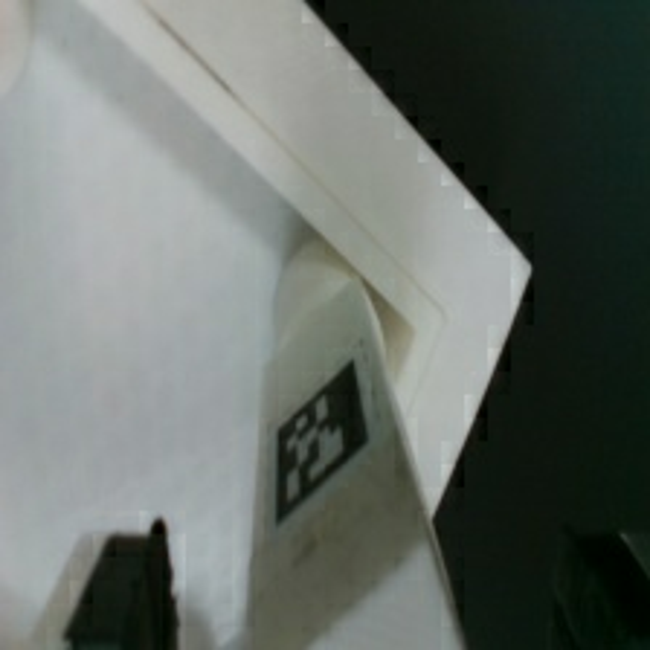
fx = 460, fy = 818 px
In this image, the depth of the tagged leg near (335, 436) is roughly 9.3 cm.
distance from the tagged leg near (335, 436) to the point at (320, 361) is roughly 2.2 cm
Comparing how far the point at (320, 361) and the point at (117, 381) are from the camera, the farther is the point at (117, 381).
